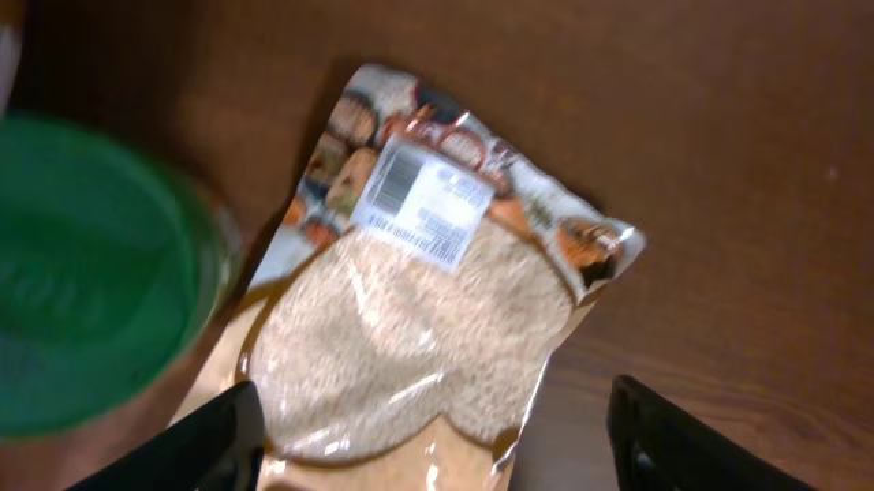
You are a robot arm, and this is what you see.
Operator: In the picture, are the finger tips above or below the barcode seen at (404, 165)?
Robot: below
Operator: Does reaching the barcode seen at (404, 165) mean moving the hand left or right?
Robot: left
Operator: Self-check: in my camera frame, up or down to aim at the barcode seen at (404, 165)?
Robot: up
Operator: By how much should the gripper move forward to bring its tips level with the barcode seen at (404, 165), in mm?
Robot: approx. 105 mm
